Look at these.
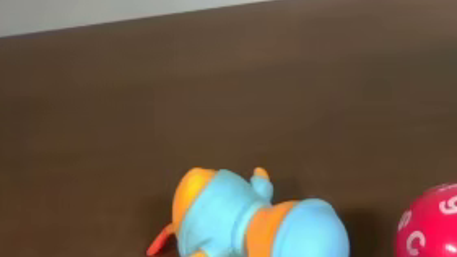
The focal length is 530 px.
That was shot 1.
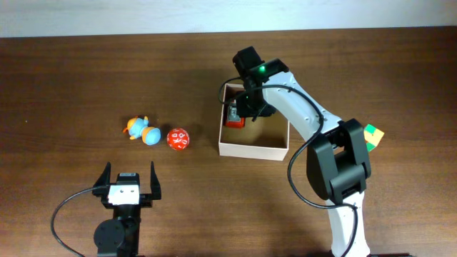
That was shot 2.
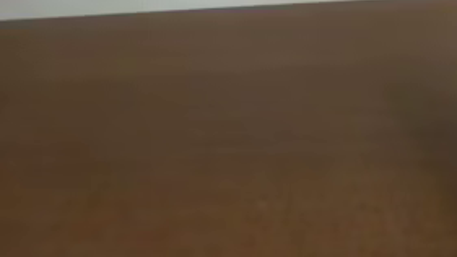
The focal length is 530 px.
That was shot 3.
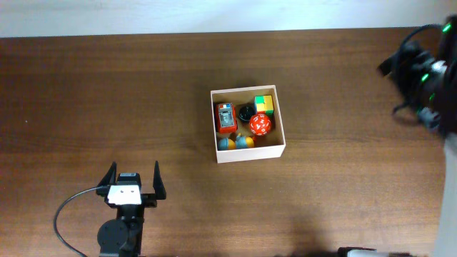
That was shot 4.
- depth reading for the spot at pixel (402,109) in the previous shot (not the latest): 42.2 centimeters.
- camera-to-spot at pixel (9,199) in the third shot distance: 37.1 centimeters.
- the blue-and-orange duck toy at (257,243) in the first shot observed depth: 27.2 centimeters.
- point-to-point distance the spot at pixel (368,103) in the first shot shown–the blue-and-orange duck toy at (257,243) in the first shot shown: 18.7 centimeters.
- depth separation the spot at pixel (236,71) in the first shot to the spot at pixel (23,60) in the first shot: 9.7 centimeters.
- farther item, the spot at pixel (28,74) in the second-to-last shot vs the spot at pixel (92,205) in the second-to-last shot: The spot at pixel (28,74) in the second-to-last shot.
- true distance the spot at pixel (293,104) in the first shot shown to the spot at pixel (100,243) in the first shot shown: 18.2 centimeters.
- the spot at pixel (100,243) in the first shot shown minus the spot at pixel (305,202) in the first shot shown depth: 7.2 centimeters.
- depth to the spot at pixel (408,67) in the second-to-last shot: 47.6 centimeters.
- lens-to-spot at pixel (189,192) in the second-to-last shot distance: 36.4 centimeters.
